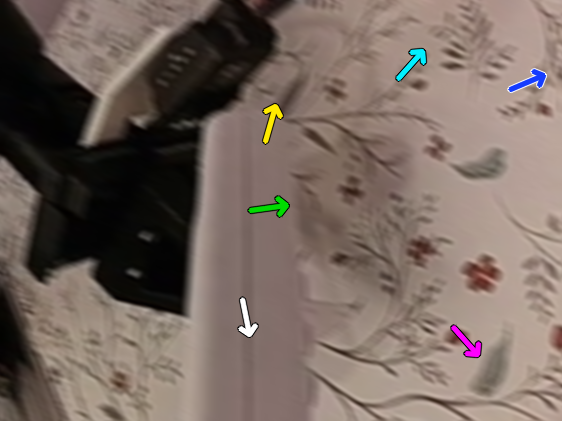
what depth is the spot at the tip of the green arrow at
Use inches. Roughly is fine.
5 inches

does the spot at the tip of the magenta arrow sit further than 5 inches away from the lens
yes

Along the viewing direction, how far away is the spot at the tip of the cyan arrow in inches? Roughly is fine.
15 inches

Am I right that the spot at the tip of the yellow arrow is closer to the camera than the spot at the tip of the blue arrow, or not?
no

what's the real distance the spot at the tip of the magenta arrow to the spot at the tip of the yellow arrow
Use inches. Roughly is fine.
8 inches

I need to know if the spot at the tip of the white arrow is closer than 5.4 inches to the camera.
yes

